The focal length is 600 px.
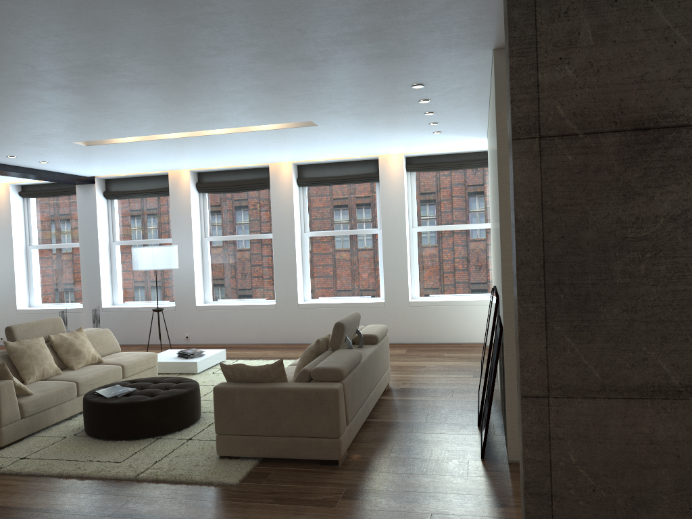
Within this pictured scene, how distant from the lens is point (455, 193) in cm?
967

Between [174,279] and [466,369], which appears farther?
[174,279]

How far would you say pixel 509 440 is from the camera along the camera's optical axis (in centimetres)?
438

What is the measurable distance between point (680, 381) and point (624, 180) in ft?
2.55

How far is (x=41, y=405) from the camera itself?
5541mm

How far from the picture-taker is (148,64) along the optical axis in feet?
14.1

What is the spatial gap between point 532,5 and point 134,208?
977cm

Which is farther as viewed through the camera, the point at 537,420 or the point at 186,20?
the point at 186,20

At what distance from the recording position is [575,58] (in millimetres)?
2268

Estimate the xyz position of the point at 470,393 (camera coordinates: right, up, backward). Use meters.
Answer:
(1.32, -1.42, -6.35)

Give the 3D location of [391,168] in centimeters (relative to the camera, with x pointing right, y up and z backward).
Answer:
(72, 144, -951)

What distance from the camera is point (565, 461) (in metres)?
2.33

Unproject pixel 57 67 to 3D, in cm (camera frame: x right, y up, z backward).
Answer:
(-206, 137, -428)

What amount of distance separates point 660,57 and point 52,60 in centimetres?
377

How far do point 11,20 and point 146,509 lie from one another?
3057 millimetres

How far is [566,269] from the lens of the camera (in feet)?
7.56

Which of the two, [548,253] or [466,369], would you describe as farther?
[466,369]

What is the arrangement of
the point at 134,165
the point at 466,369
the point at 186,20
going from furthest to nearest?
the point at 134,165 > the point at 466,369 > the point at 186,20

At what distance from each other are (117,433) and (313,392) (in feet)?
6.41

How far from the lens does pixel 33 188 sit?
11.3 meters

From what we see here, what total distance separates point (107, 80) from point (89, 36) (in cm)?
99

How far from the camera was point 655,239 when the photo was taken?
7.32 ft

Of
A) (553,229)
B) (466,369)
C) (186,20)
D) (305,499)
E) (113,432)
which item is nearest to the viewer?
(553,229)
